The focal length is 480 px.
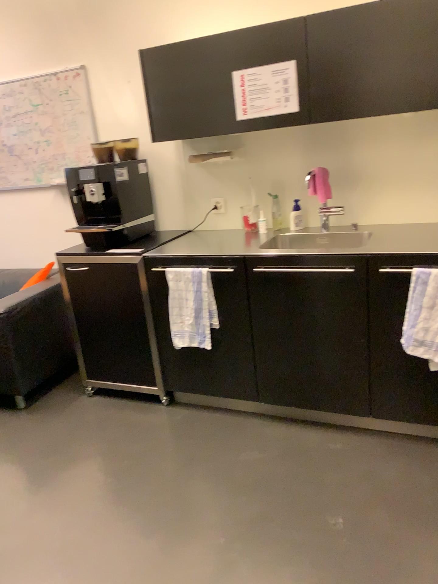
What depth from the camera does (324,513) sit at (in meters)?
1.86

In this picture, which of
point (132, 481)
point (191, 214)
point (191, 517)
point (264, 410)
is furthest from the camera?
point (191, 214)

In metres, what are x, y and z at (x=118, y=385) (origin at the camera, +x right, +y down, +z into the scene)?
(-0.59, 0.59, 2.85)

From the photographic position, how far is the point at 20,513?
2.03m

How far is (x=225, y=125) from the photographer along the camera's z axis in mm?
2365

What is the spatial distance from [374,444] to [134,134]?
2.20 m

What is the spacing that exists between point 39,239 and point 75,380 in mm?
1092

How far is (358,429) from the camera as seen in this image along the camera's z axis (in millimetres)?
2328

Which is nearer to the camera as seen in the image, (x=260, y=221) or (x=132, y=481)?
(x=132, y=481)

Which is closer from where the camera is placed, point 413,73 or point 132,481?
point 413,73

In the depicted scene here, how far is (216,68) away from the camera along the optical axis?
229cm

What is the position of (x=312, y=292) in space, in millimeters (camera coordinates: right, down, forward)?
(428, 29, 2189)

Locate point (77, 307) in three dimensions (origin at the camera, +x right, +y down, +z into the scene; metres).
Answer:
(-0.81, 0.13, 2.81)

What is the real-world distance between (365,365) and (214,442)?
0.81 meters

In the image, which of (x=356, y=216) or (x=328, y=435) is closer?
(x=328, y=435)

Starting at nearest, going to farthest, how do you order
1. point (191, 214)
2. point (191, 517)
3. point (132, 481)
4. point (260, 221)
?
point (191, 517)
point (132, 481)
point (260, 221)
point (191, 214)

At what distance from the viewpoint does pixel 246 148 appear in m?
2.72

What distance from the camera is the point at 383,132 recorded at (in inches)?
95.3

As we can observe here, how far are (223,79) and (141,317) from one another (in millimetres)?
1275

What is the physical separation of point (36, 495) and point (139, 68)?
87.8 inches

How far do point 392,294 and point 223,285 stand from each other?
30.5 inches

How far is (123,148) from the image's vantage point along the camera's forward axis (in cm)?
287

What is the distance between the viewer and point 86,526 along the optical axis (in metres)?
1.91
